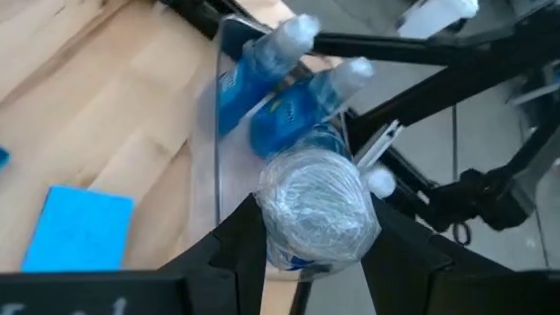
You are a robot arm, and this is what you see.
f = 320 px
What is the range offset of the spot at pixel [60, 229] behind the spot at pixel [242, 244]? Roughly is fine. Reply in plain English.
Roughly 175 mm.
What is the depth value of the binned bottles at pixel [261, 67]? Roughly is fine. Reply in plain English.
Roughly 287 mm.
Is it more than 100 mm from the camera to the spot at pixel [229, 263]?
No.
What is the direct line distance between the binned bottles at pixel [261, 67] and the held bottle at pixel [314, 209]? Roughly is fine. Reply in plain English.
approx 228 mm
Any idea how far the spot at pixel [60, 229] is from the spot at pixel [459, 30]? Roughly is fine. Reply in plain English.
roughly 4433 mm
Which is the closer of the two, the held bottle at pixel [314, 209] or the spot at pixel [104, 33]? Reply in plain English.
Looks like the held bottle at pixel [314, 209].
